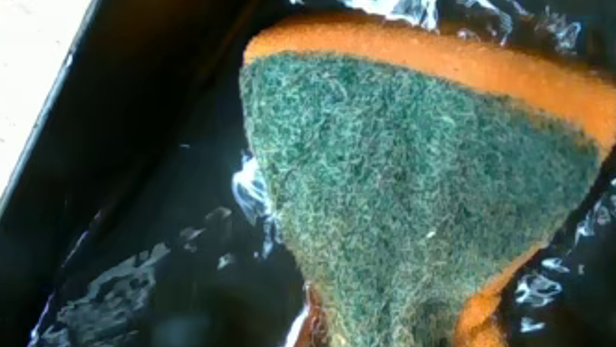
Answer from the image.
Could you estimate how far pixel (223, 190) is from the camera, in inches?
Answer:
5
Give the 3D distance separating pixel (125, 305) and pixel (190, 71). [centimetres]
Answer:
6
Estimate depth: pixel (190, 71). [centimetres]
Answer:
12
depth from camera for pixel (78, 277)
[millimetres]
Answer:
157
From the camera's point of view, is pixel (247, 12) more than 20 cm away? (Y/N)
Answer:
N.
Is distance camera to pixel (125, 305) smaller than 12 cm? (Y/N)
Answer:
N.
